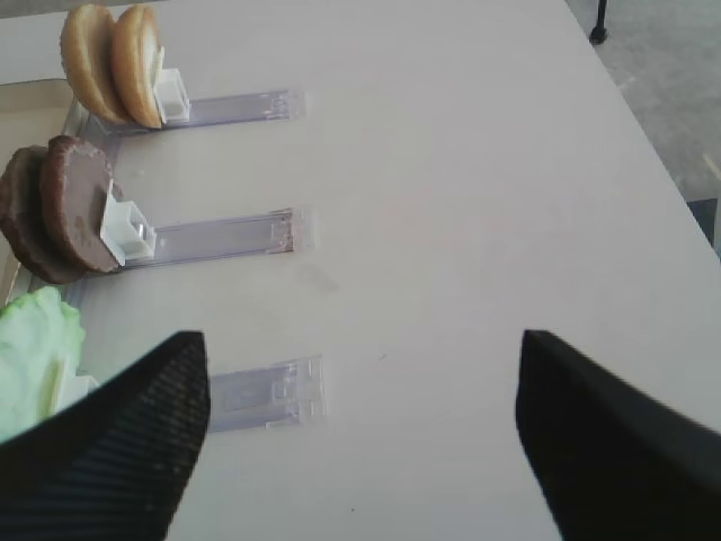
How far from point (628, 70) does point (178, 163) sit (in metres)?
1.768

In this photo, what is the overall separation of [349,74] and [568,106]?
0.199 m

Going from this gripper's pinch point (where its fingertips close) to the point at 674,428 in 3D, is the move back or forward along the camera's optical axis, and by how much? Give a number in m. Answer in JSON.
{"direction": "back", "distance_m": 0.043}

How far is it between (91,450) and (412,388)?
0.275 meters

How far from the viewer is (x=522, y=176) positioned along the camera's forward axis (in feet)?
1.416

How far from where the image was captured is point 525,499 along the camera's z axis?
0.965ft

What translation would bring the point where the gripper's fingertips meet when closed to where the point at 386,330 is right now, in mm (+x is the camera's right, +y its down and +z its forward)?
(16, 26, 236)

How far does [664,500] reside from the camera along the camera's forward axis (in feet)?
0.222

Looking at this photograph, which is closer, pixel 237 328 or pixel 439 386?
pixel 439 386

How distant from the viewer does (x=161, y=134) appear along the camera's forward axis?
1.593 feet

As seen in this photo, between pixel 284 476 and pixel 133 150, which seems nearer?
pixel 284 476

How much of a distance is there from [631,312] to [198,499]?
28.4 cm

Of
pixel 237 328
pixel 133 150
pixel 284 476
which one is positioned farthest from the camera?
pixel 133 150

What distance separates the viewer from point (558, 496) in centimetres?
10.2

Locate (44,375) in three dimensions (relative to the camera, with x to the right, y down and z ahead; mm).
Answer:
(-165, 64, 287)

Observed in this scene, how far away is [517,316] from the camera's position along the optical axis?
14.12 inches

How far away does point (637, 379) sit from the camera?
1.080 ft

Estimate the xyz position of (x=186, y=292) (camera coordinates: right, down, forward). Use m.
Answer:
(-0.124, 0.028, 0.386)

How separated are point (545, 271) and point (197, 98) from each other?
1.135 feet

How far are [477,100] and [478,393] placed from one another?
0.272 meters

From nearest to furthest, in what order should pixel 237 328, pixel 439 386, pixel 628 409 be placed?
pixel 628 409 < pixel 439 386 < pixel 237 328

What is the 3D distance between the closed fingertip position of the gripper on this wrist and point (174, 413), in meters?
0.040

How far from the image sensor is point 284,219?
420 millimetres

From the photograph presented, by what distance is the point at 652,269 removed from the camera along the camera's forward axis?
0.373 m

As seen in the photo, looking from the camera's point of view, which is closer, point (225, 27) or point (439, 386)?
point (439, 386)

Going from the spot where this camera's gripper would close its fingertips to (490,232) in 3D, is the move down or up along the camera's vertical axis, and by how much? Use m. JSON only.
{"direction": "up", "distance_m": 0.040}

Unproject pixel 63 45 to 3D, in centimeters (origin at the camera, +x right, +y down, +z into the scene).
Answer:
(-22.1, -15.2, 40.8)
